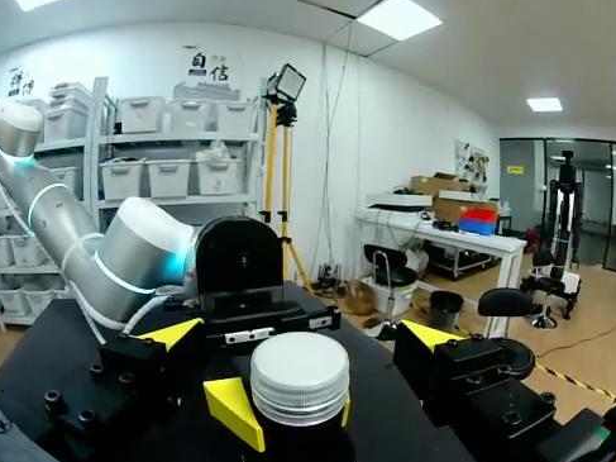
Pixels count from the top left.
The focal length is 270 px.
Input: The surface at [414, 305] is how far from the camera?
Output: 217 centimetres
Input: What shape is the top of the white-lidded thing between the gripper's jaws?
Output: Round
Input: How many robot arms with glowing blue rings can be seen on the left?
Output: There is one robot arm with glowing blue rings.
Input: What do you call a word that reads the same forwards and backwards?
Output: A palindrome
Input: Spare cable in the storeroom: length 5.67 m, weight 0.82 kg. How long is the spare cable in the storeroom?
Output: 5.67 m
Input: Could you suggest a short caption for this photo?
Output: A gripper's view of a robotics workshop with a robot arm and storage shelves.
Input: Let me know the depth of the surface at [109, 125].
Output: 145 centimetres
